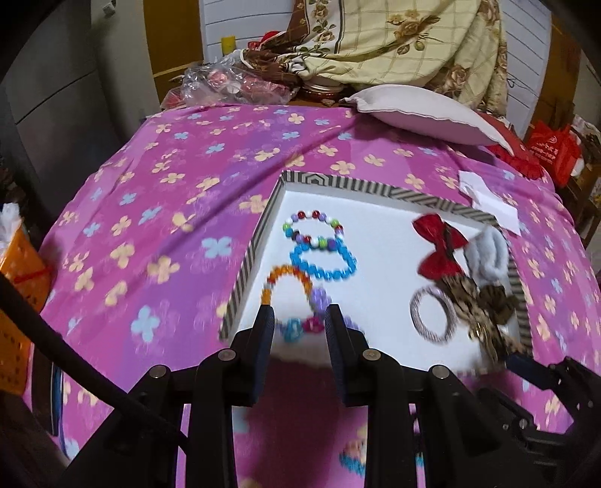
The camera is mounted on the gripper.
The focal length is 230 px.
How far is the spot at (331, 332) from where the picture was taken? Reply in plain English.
Approximately 10 cm.
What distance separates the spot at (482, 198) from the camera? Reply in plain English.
It's about 31 cm away.
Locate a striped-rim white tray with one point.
(388, 250)
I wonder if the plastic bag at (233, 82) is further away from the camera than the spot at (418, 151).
Yes.
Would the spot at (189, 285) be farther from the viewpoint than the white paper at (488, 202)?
No.
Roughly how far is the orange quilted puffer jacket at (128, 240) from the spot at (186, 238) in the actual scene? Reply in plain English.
I can't find the orange quilted puffer jacket in this picture.
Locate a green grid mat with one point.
I can't spot any green grid mat.
